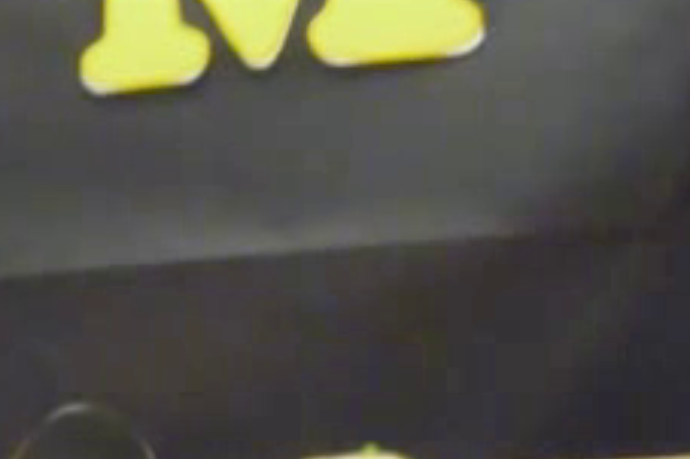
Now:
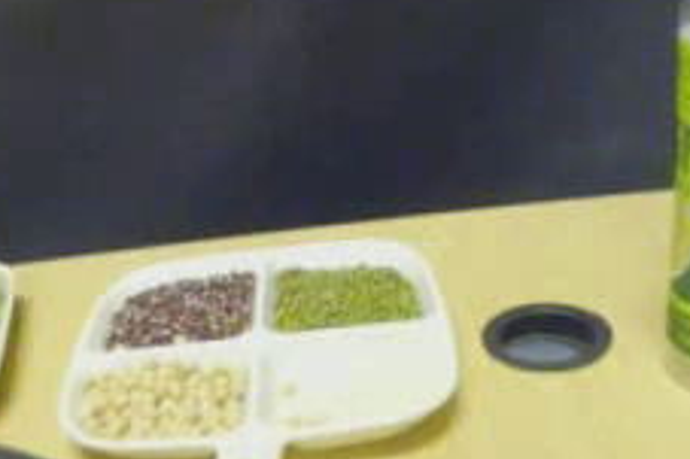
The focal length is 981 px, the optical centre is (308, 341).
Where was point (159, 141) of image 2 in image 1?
[515, 385]
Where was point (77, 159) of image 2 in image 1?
[453, 393]
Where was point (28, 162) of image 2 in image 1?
[422, 397]
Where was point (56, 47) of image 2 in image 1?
[448, 310]
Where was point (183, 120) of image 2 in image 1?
[534, 371]
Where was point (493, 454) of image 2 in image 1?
out of view
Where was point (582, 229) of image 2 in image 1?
out of view
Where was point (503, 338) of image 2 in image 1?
out of view
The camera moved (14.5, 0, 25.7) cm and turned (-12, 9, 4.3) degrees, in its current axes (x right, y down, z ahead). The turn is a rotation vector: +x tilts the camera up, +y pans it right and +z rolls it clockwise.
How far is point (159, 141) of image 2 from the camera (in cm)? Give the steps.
In image 1: (515, 385)
Lens distortion: too large to triangulate
Depth ≈ 64.2 cm
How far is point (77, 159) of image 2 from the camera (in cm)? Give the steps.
In image 1: (453, 393)
Lens distortion: too large to triangulate
Depth ≈ 64.4 cm
